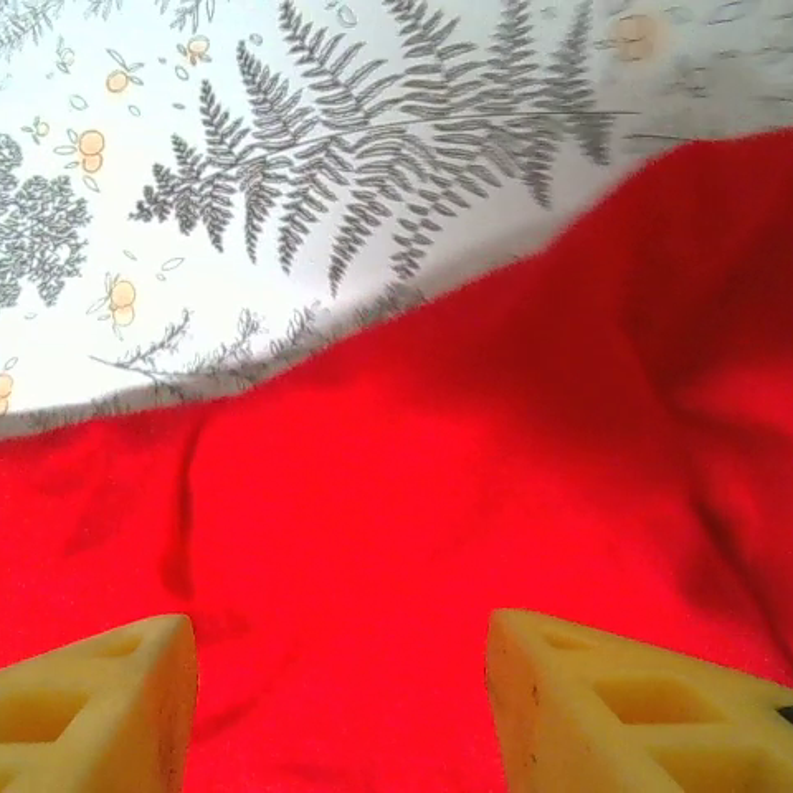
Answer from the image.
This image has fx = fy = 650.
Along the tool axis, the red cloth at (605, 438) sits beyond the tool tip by 7.4 cm.
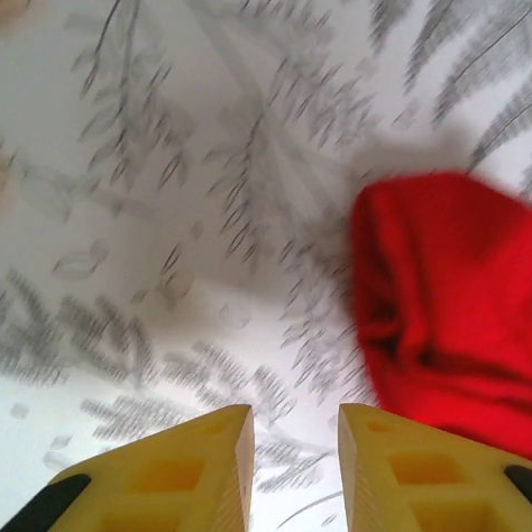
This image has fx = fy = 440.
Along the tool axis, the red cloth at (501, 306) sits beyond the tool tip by 4.0 cm.
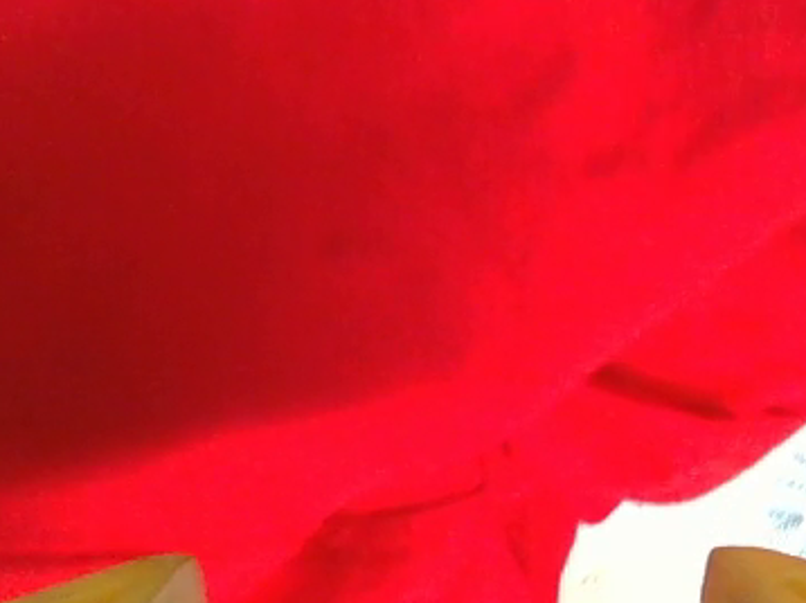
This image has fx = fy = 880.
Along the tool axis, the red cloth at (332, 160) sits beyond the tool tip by 8.9 cm.
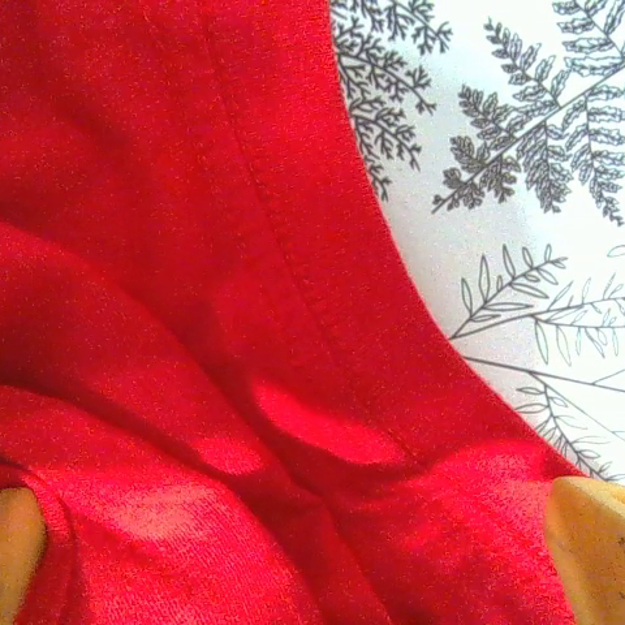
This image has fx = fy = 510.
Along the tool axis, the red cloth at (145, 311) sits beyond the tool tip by 1.3 cm.
